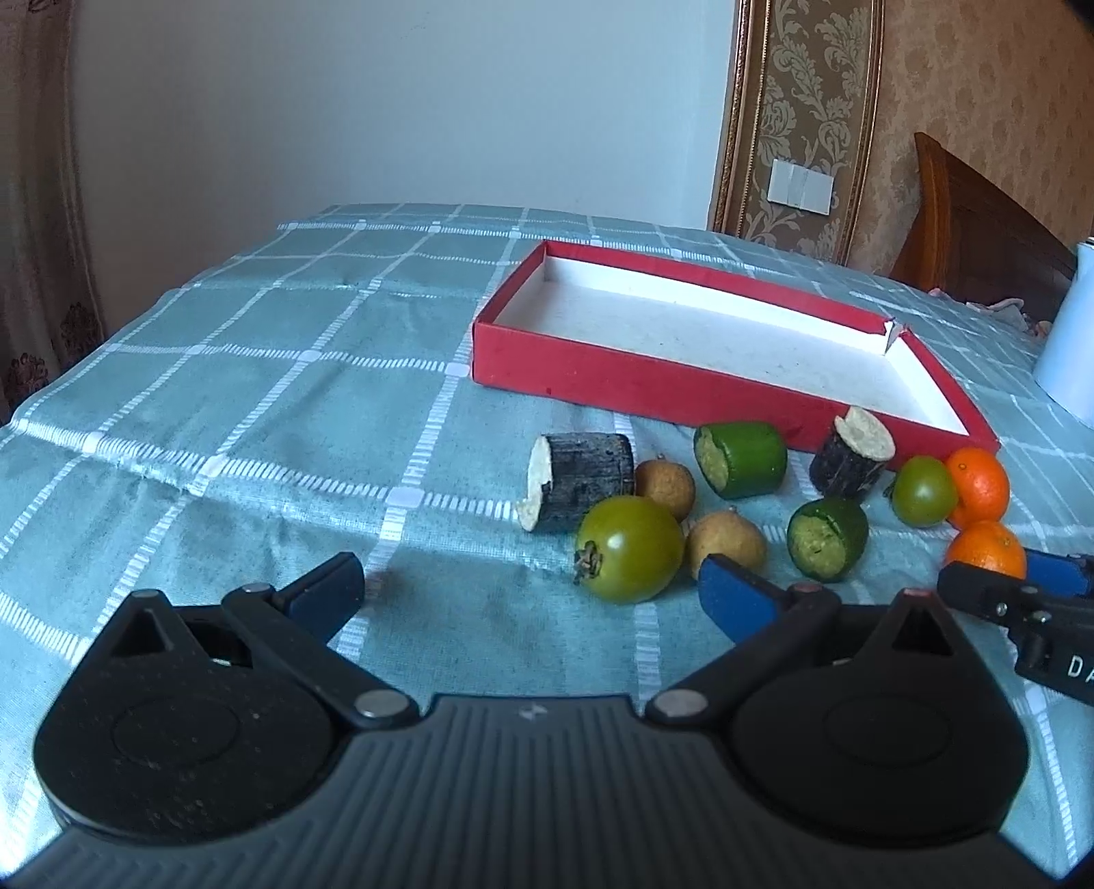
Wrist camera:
Could you tell me whether the green tomato at (628, 541) would fit into a gap 0.01 meters wide? (yes/no)

no

Camera-to-green tomato at (628, 541) range?

0.144 meters

